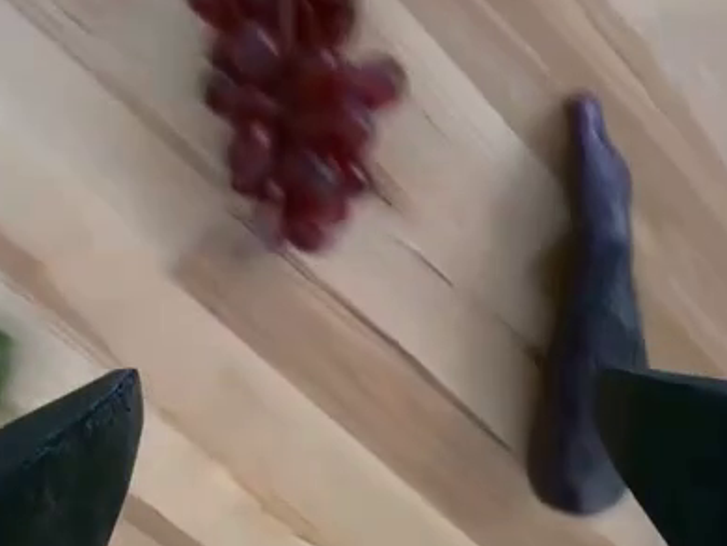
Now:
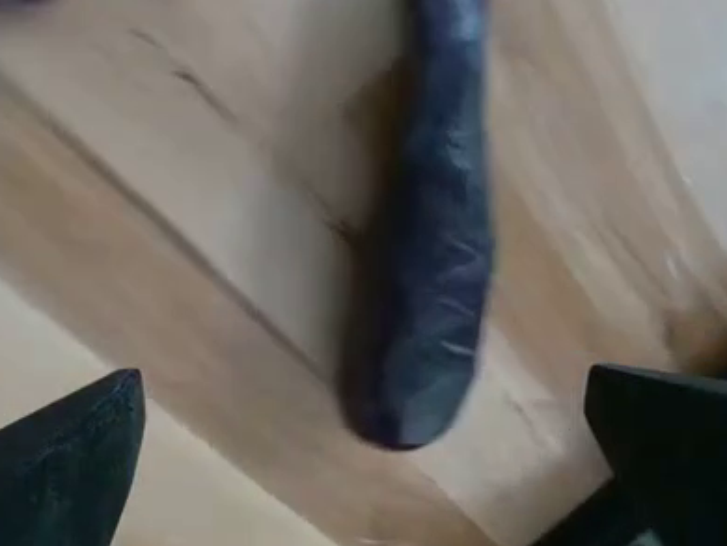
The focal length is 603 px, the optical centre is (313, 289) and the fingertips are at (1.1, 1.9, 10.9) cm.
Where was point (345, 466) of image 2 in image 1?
[537, 527]
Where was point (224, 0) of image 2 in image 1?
[446, 213]
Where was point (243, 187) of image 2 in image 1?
[460, 328]
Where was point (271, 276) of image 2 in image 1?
[481, 389]
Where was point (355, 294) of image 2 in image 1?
[541, 398]
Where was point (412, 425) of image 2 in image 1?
[590, 495]
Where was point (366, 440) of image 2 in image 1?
[553, 507]
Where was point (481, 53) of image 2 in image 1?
[630, 237]
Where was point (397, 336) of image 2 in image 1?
[576, 432]
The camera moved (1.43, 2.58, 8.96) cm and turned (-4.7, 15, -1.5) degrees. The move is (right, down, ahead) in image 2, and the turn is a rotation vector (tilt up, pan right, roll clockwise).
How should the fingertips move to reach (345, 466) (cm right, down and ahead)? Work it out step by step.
In image 1: (537, 527)
Lens distortion: small, but the point shifts too little to triangulate reliably
Depth ≈ 22.5 cm
Right of the camera = (x - centre x) · depth / focal length = (345 - 313) · 22.5 / 603 = 1.2 cm
Down from the camera = (y - centre y) · depth / focal length = (466 - 289) · 22.5 / 603 = 6.6 cm
From the fingertips = (right, down, depth) - fingertips = (1.2, 6.6, 22.5) - (1.1, 1.9, 10.9) = (0.1, 4.7, 11.6) cm
Would closing now pinch that exact spot? no
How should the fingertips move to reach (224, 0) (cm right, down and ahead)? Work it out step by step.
In image 1: (446, 213)
Lens distortion: small
Corrected for the turn = (446, 213) rotated by (4.7, -15, 1.5) degrees = (289, 166)
Parallax in y = 166 - 0 = 166 px
Pixels from centre = 166 - 289 = -123 px
Depth = (focal length · move down - pixels from centre · move ahead) / parallax = (603 · 2.58 - (-123) · 8.96) / 166 = (1555.74 - (-1102.08)) / 166 = 2657.82 / 166 = 16.0 cm
Right of the camera = (x - centre x) · depth / focal length = (224 - 313) · 16.0 / 603 = -2.4 cm
Down from the camera = (y - centre y) · depth / focal length = (0 - 289) · 16.0 / 603 = -7.7 cm
From the fingertips = (right, down, depth) - fingertips = (-2.4, -7.7, 16.0) - (1.1, 1.9, 10.9) = (-3.5, -9.6, 5.1) cm
Would closing now pinch that exact spot? no
